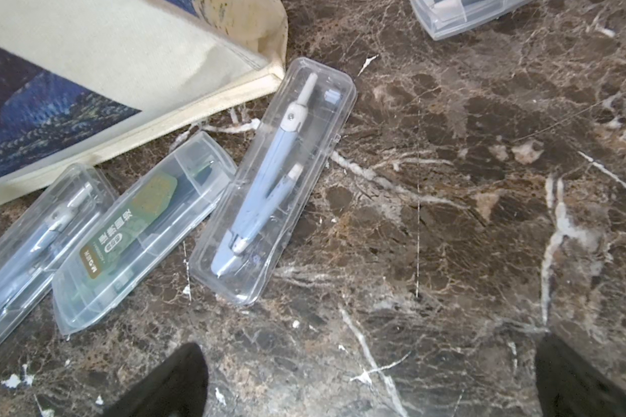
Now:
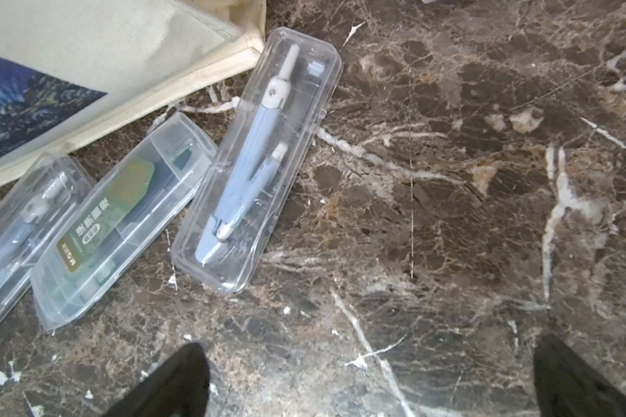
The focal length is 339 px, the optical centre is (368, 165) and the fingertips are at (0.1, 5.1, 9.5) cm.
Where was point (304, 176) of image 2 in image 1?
[317, 196]
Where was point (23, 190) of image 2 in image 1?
[49, 198]
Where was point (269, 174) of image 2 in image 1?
[284, 193]
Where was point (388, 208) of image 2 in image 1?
[396, 229]
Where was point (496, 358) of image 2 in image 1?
[496, 378]
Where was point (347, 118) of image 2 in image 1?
[360, 142]
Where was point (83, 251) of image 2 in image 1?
[104, 259]
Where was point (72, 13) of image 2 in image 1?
[126, 41]
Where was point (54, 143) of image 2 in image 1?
[82, 154]
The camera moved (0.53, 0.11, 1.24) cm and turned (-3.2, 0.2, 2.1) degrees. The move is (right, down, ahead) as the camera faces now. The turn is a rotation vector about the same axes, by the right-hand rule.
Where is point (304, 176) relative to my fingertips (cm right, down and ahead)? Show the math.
Same point in image 1: (317, 196)
Lens distortion: small
Without the rotation = (317, 196) rotated by (3.2, -0.2, -2.1) degrees = (317, 179)
Parallax in x = 317 - 304 = 13 px
Pixels from centre = 317 - 368 = -51 px
Depth = (focal length · move right - pixels from centre · move ahead) / parallax = (339 · 0.53 - (-51) · 1.24) / 13 = (179.67 - (-63.24)) / 13 = 242.91 / 13 = 18.7 cm
Right of the camera = (x - centre x) · depth / focal length = (304 - 368) · 18.7 / 339 = -3.5 cm
Down from the camera = (y - centre y) · depth / focal length = (176 - 165) · 18.7 / 339 = 0.6 cm
From the fingertips = (right, down, depth) - fingertips = (-3.5, 0.6, 18.7) - (0.1, 5.1, 9.5) = (-3.6, -4.5, 9.2) cm
Between the fingers? no
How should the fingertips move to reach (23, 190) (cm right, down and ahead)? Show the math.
Same point in image 1: (49, 198)
Lens distortion: small
Without the rotation = (49, 198) rotated by (3.2, -0.2, -2.1) degrees = (49, 191)
Parallax in x = 49 - 23 = 26 px
Pixels from centre = 49 - 368 = -319 px
Depth = (focal length · move right - pixels from centre · move ahead) / parallax = (339 · 0.53 - (-319) · 1.24) / 26 = (179.67 - (-395.56)) / 26 = 575.23 / 26 = 22.1 cm
Right of the camera = (x - centre x) · depth / focal length = (23 - 368) · 22.1 / 339 = -22.5 cm
Down from the camera = (y - centre y) · depth / focal length = (190 - 165) · 22.1 / 339 = 1.6 cm
From the fingertips = (right, down, depth) - fingertips = (-22.5, 1.6, 22.1) - (0.1, 5.1, 9.5) = (-22.6, -3.5, 12.6) cm
Between the fingers? no
